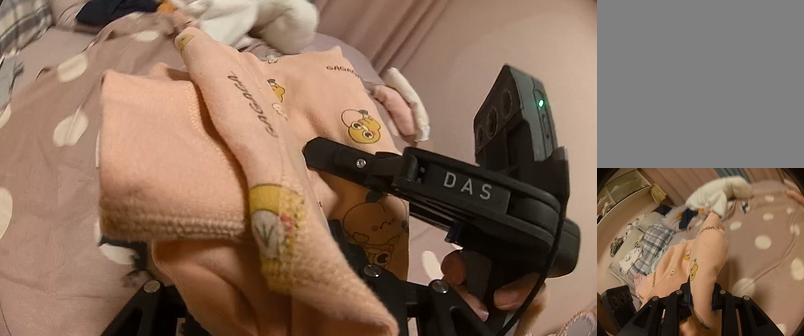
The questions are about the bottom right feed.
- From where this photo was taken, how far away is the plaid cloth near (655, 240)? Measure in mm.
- Depth: 674 mm.
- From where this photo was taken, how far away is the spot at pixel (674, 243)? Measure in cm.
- Its depth is about 65.9 cm.
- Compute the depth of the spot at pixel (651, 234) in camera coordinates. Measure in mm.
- 693 mm.
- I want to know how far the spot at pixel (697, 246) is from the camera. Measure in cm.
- 9.9 cm, roughly.
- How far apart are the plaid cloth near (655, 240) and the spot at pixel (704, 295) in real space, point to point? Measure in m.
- That's roughly 0.770 m.
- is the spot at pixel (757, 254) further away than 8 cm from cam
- yes
